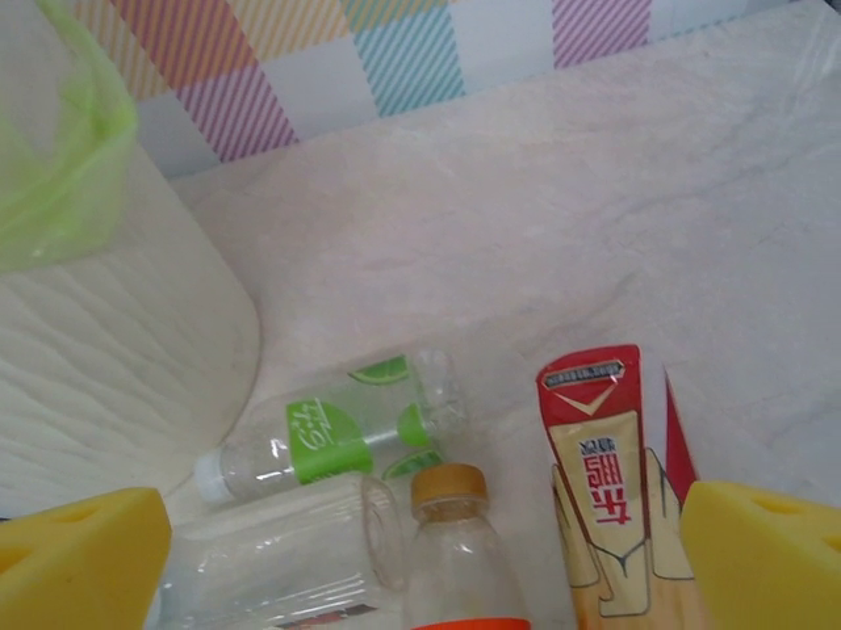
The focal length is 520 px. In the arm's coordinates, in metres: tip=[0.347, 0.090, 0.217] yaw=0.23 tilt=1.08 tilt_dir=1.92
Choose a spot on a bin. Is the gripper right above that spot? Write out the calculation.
Bin: at (117, 355)
Where the gripper would land: (506, 606)
Gap right in the picture ≈ -0.169 m
Gap up in the picture ≈ 0.103 m
Picture right, in the arm's axes = (cos(yaw), sin(yaw)) = (cos(0.23), sin(0.23)) = (0.974, 0.228)
Picture up, in the arm's axes = (-sin(yaw), cos(yaw)) = (-0.228, 0.974)
Move = gap right × picture right + gap up × picture up = -0.169 × (0.974, 0.228) + 0.103 × (-0.228, 0.974) = (-0.188, 0.062) m
New position = tip + move = (0.347, 0.090) + (-0.188, 0.062) = (0.159, 0.152) m
Length of the move = √((-0.188)² + 0.062²) = 0.198 m
Lined up (within 0.02 m)? 0.198 ≥ 0.02, so no
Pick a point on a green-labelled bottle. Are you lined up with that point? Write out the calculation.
Green-labelled bottle: at (327, 433)
Where the gripper would land: (506, 606)
Gap right in the picture ≈ -0.083 m
Gap up in the picture ≈ 0.081 m
Picture right, in the arm's axes = (cos(yaw), sin(yaw)) = (cos(0.23), sin(0.23)) = (0.974, 0.228)
Picture up, in the arm's axes = (-sin(yaw), cos(yaw)) = (-0.228, 0.974)
Move = gap right × picture right + gap up × picture up = -0.083 × (0.974, 0.228) + 0.081 × (-0.228, 0.974) = (-0.099, 0.060) m
New position = tip + move = (0.347, 0.090) + (-0.099, 0.060) = (0.248, 0.150) m
Length of the move = √((-0.099)² + 0.060²) = 0.116 m
Lined up (within 0.02 m)? 0.116 ≥ 0.02, so no
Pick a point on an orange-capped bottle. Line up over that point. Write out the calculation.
Orange-capped bottle: at (447, 537)
Where the gripper would land: (506, 606)
Gap right in the picture ≈ -0.026 m
Gap up in the picture ≈ 0.032 m
Picture right, in the arm's axes = (cos(yaw), sin(yaw)) = (cos(0.23), sin(0.23)) = (0.974, 0.228)
Picture up, in the arm's axes = (-sin(yaw), cos(yaw)) = (-0.228, 0.974)
Move = gap right × picture right + gap up × picture up = -0.026 × (0.974, 0.228) + 0.032 × (-0.228, 0.974) = (-0.033, 0.025) m
New position = tip + move = (0.347, 0.090) + (-0.033, 0.025) = (0.314, 0.115) m
Length of the move = √((-0.033)² + 0.025²) = 0.041 m
Already lined up (within 0.02 m)? 0.041 ≥ 0.02, so no
